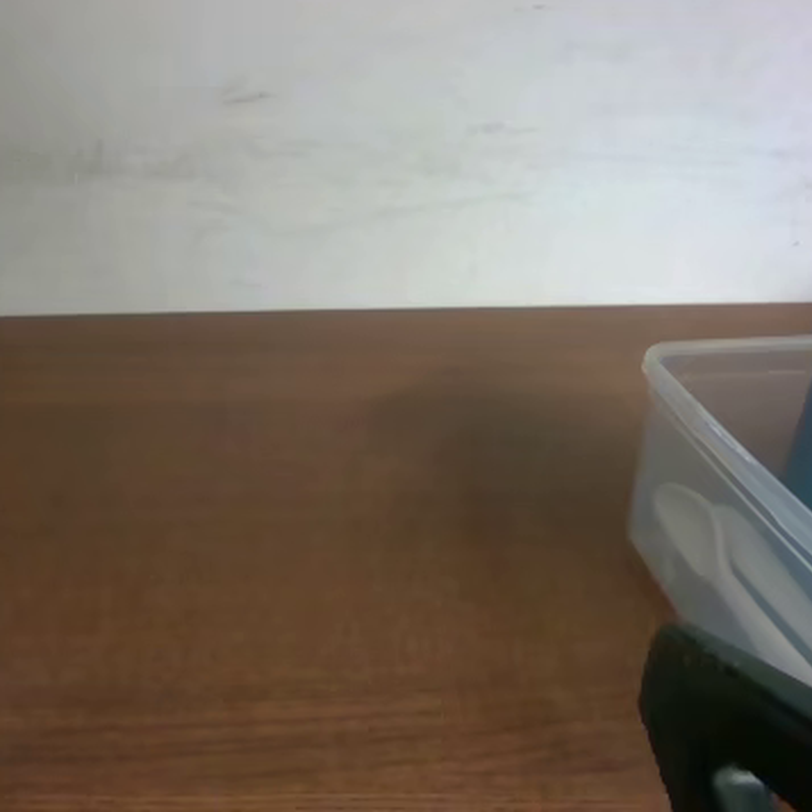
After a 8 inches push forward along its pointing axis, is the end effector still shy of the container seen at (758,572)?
no
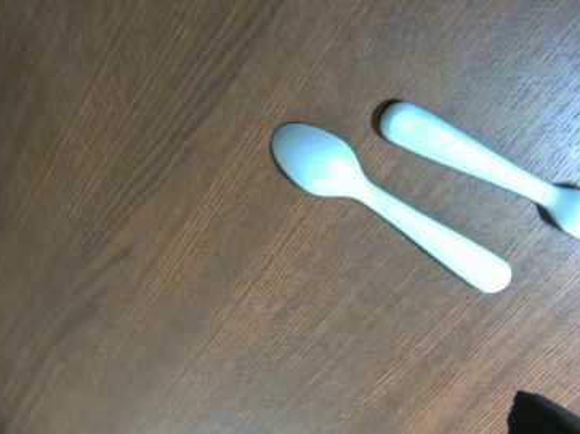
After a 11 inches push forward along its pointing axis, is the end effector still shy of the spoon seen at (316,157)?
no
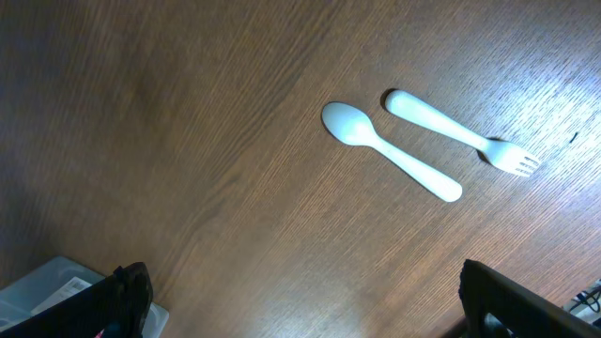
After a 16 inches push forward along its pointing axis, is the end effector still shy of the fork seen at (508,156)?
no
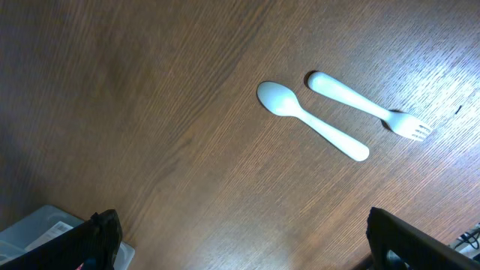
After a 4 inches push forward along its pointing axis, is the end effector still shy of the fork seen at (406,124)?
yes
